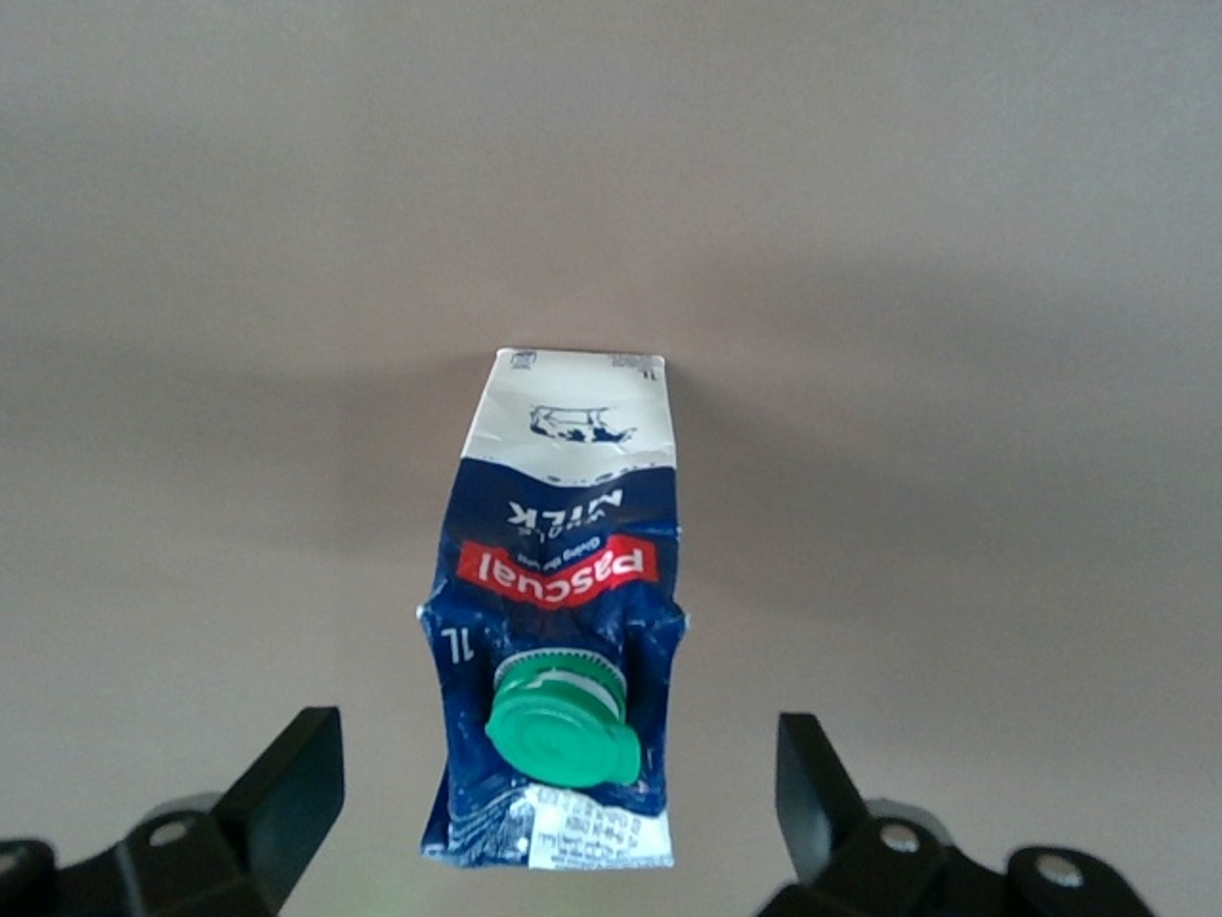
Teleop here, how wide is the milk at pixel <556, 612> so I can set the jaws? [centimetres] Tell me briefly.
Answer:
To fit around the milk at pixel <556, 612>, the fingers should spread 5.8 cm.
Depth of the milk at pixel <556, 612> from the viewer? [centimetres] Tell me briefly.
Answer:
Seen from the camera, the milk at pixel <556, 612> lies at a depth of 17.5 cm.
